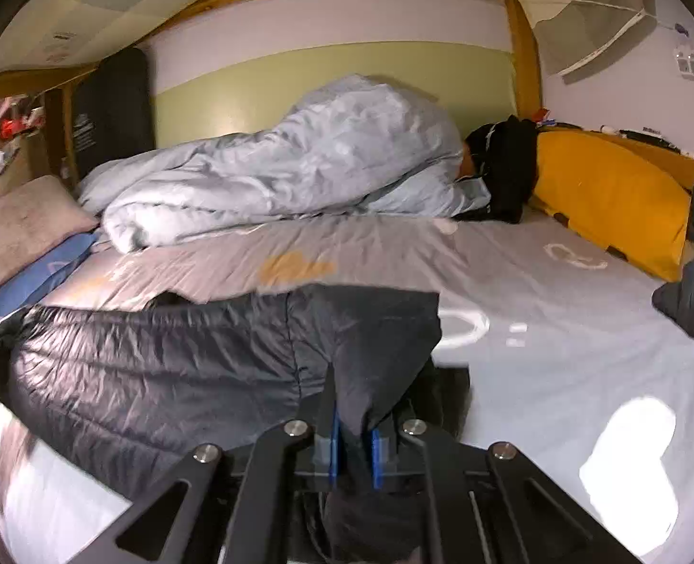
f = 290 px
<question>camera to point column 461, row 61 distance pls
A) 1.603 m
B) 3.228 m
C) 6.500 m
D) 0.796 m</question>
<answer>D</answer>
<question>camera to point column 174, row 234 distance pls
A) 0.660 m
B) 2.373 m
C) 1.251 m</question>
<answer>A</answer>
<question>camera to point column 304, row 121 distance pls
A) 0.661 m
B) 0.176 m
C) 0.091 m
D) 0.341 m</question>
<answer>A</answer>
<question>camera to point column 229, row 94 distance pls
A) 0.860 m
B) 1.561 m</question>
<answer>A</answer>
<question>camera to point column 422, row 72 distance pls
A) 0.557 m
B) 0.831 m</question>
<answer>B</answer>
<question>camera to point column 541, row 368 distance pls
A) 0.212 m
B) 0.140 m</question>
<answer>A</answer>
